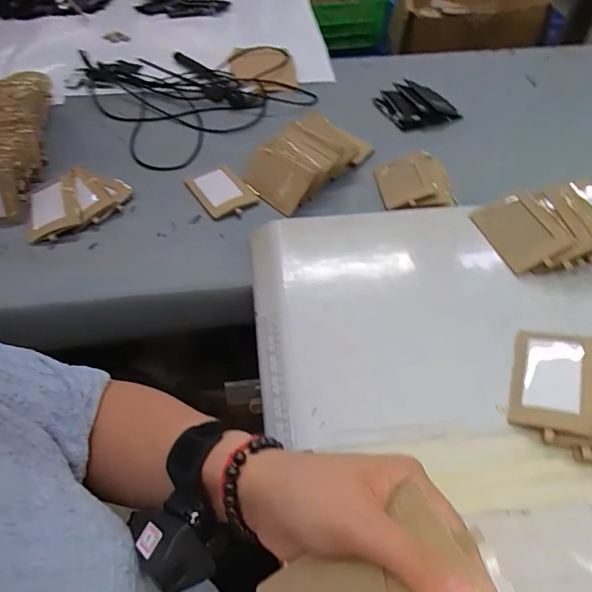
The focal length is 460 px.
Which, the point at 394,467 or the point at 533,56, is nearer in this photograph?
the point at 394,467

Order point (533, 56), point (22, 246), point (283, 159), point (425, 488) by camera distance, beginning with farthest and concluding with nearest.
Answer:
point (533, 56) > point (283, 159) > point (22, 246) > point (425, 488)

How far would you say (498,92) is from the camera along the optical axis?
1194mm

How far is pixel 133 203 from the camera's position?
26.35 inches

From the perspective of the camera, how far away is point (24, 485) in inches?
9.92

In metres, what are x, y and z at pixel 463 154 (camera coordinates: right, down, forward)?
(0.514, -0.436, 1.404)

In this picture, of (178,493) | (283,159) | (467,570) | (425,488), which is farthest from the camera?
(283,159)

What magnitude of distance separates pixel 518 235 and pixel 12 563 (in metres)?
0.568

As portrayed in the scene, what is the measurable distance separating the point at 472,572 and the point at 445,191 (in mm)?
545

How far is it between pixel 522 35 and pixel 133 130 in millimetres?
1201

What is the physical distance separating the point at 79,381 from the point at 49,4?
3.139 ft

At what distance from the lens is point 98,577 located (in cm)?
24.7

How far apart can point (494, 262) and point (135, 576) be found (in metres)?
0.486

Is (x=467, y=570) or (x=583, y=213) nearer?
(x=467, y=570)

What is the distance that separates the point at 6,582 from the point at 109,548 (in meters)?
0.056

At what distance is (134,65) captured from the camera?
2.874ft

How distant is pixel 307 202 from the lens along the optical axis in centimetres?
70.1

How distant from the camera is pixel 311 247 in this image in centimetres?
57.4

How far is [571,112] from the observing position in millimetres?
1252

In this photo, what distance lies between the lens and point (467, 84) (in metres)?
1.152

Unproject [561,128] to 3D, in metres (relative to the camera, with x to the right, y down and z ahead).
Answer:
(0.753, -0.474, 1.294)

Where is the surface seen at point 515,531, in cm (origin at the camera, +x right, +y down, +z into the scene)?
(18.5, 19.8, 38.5)
